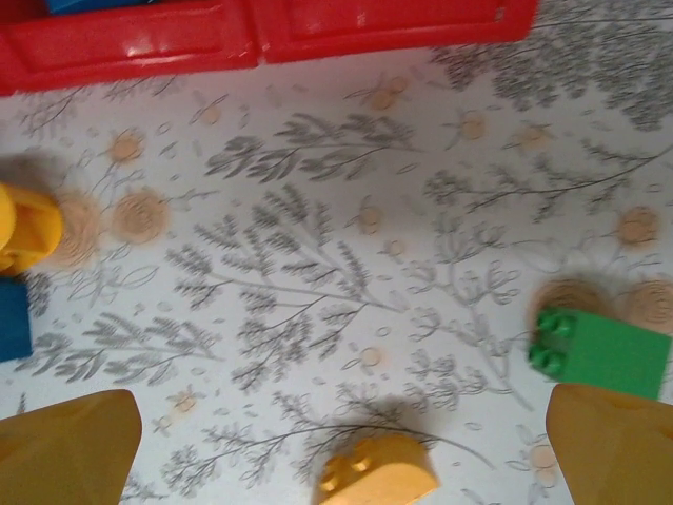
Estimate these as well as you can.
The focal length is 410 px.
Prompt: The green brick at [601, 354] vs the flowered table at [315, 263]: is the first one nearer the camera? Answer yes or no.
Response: yes

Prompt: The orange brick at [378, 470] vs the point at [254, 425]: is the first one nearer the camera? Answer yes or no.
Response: yes

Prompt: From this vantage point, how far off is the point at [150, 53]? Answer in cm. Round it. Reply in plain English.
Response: Seen from the camera, the point at [150, 53] lies at a depth of 18cm.

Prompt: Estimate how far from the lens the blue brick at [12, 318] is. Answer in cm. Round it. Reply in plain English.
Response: In this image, the depth of the blue brick at [12, 318] is roughly 21cm.

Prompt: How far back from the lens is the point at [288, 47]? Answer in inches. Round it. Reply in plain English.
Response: The point at [288, 47] appears at a camera distance of 7in.

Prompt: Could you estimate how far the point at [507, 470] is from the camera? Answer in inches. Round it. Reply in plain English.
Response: Measured from the camera, the point at [507, 470] is 8in away.

